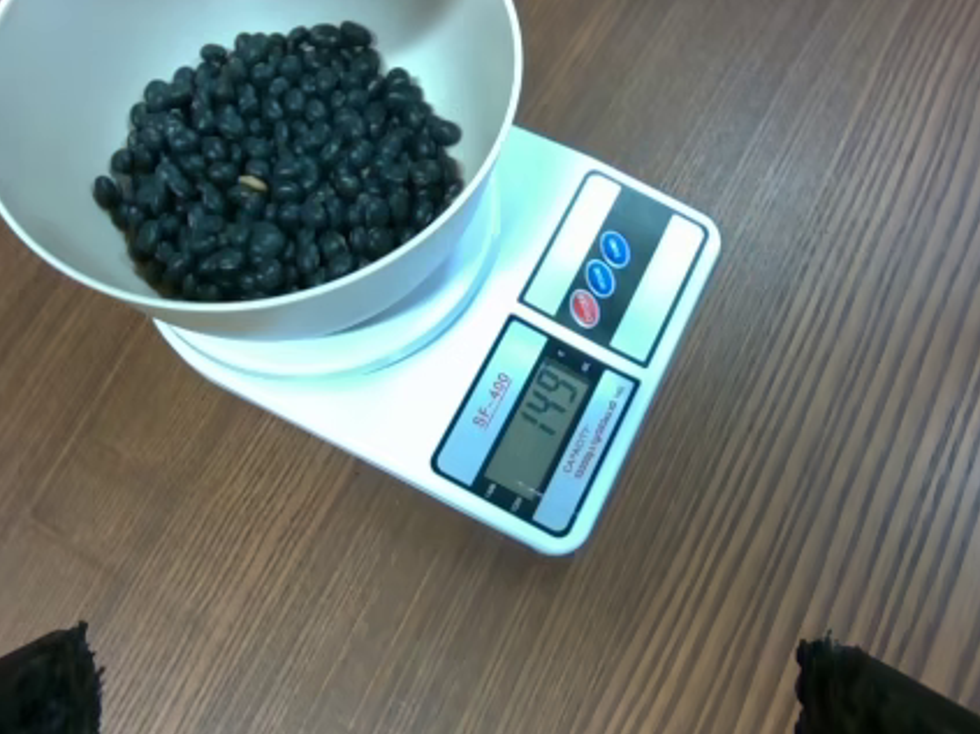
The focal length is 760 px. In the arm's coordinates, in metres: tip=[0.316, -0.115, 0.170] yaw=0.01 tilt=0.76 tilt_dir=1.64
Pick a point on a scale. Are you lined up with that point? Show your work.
Scale: at (480, 390)
Going straight down, the gripper lands at: (489, 658)
Offset right in the picture: about -0.003 m
Offset up in the picture: about 0.095 m
Picture right, in the arm's axes = (cos(yaw), sin(yaw)) = (cos(0.01), sin(0.01)) = (1.000, 0.010)
Picture up, in the arm's axes = (-sin(yaw), cos(yaw)) = (-0.010, 1.000)
Move = offset right * picture right + offset up * picture up = -0.003 * (1.000, 0.010) + 0.095 * (-0.010, 1.000) = (-0.004, 0.095) m
Goal = tip + move = (0.316, -0.115) + (-0.004, 0.095) = (0.312, -0.020) m
Distance to move = sqrt((-0.004)^2 + 0.095^2) = 0.095 m
Lined up (within 0.02 m)? 0.095 >= 0.02, so no
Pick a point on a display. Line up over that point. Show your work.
Display: at (543, 417)
Going straight down, the gripper lands at: (489, 658)
Offset right in the picture: about 0.020 m
Offset up in the picture: about 0.086 m
Picture right, in the arm's axes = (cos(yaw), sin(yaw)) = (cos(0.01), sin(0.01)) = (1.000, 0.010)
Picture up, in the arm's axes = (-sin(yaw), cos(yaw)) = (-0.010, 1.000)
Move = offset right * picture right + offset up * picture up = 0.020 * (1.000, 0.010) + 0.086 * (-0.010, 1.000) = (0.019, 0.086) m
Goal = tip + move = (0.316, -0.115) + (0.019, 0.086) = (0.335, -0.029) m
Distance to move = sqrt(0.019^2 + 0.086^2) = 0.088 m
Lined up before moving (within 0.02 m)? 0.088 >= 0.02, so no
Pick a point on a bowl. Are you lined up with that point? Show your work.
Bowl: at (75, 47)
Going straight down, the gripper lands at: (489, 658)
Offset right in the picture: about -0.140 m
Offset up in the picture: about 0.199 m
Picture right, in the arm's axes = (cos(yaw), sin(yaw)) = (cos(0.01), sin(0.01)) = (1.000, 0.010)
Picture up, in the arm's axes = (-sin(yaw), cos(yaw)) = (-0.010, 1.000)
Move = offset right * picture right + offset up * picture up = -0.140 * (1.000, 0.010) + 0.199 * (-0.010, 1.000) = (-0.142, 0.198) m
Goal = tip + move = (0.316, -0.115) + (-0.142, 0.198) = (0.174, 0.083) m
Distance to move = sqrt((-0.142)^2 + 0.198^2) = 0.244 m
Lined up (within 0.02 m)? 0.244 >= 0.02, so no
